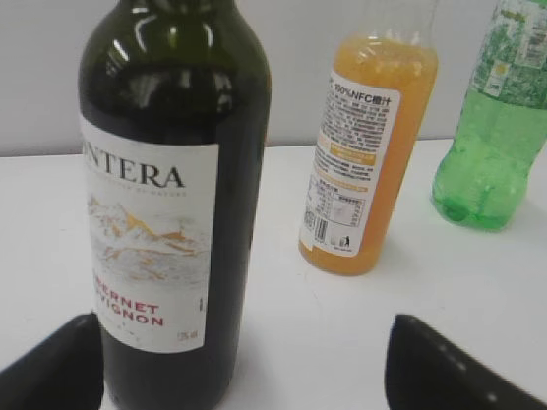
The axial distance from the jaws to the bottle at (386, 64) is 164 mm.
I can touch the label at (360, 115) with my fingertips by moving 66 mm right, 34 mm up and 171 mm forward.
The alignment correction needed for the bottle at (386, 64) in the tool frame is 75 mm right and 61 mm up.
